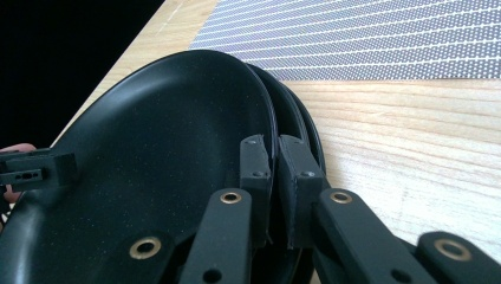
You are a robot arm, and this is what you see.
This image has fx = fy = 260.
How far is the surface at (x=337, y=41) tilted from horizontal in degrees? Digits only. 1
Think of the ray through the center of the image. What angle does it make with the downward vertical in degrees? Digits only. 44
